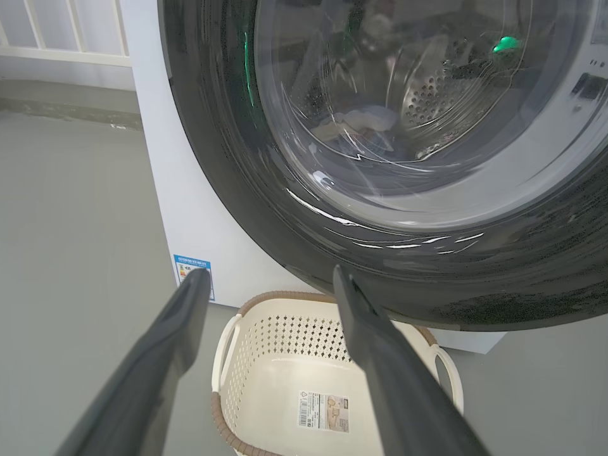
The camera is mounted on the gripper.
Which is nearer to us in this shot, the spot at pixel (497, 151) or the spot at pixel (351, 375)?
The spot at pixel (497, 151)

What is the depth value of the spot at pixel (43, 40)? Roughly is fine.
Approx. 899 mm

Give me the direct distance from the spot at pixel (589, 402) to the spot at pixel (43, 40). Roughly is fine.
Approx. 1654 mm

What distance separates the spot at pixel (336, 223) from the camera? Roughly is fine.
Approx. 397 mm

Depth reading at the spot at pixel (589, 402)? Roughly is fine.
Approx. 528 mm

